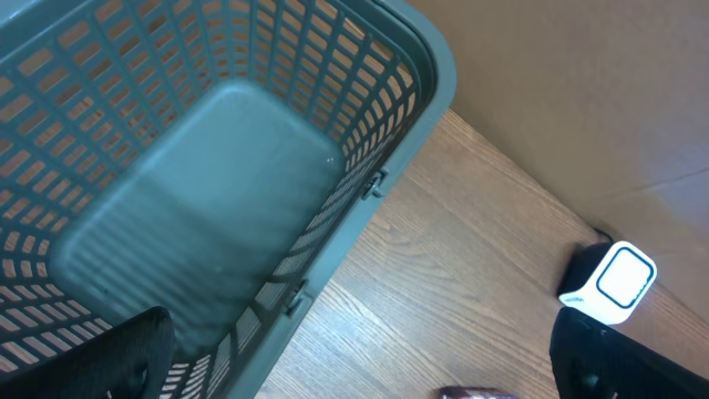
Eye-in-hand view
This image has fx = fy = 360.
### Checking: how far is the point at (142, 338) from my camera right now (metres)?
0.079

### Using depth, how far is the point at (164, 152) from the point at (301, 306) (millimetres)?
358

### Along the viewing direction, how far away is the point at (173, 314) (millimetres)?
440

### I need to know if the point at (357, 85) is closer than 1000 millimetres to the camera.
Yes

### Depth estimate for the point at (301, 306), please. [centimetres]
23.9

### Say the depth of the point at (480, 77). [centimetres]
59.3

